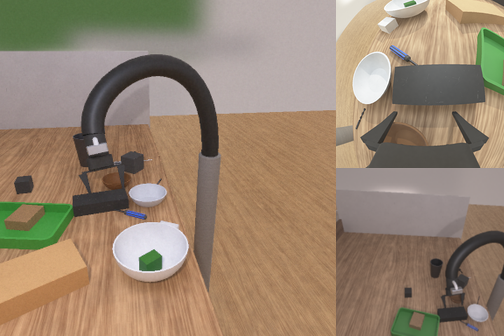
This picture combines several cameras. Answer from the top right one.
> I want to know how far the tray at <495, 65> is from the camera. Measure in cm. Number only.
13.2
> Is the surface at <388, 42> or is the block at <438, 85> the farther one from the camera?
surface at <388, 42>
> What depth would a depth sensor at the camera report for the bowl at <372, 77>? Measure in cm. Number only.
17.5
